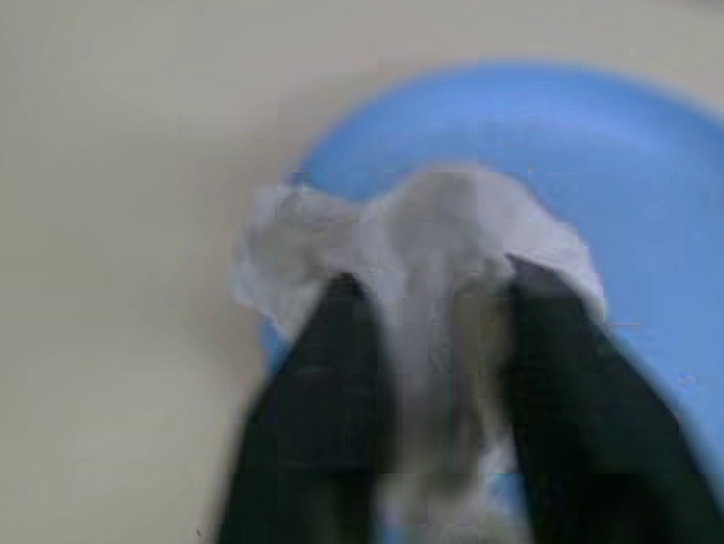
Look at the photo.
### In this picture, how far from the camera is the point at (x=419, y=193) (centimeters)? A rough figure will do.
10 centimeters

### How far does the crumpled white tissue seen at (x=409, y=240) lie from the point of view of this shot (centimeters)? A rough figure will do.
10 centimeters

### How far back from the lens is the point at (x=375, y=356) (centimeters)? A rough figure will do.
7 centimeters

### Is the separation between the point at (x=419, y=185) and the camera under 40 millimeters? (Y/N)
N

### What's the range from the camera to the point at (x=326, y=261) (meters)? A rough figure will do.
0.11 meters

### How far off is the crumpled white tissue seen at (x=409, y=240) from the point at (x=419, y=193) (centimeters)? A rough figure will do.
1 centimeter

